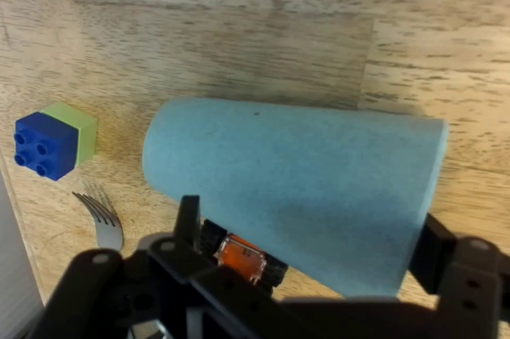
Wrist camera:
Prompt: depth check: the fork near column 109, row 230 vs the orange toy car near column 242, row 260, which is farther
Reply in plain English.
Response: Of the fork near column 109, row 230 and the orange toy car near column 242, row 260, the more remote from the camera is the fork.

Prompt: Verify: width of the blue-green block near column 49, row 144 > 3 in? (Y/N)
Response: N

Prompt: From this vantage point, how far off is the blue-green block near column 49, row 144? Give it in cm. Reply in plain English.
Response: Relative to the camera, the blue-green block near column 49, row 144 sits at a depth of 23.5 cm.

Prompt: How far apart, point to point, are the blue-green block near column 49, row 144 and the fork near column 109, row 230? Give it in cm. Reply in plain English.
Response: The straight-line distance between the blue-green block near column 49, row 144 and the fork near column 109, row 230 is 9.7 cm.

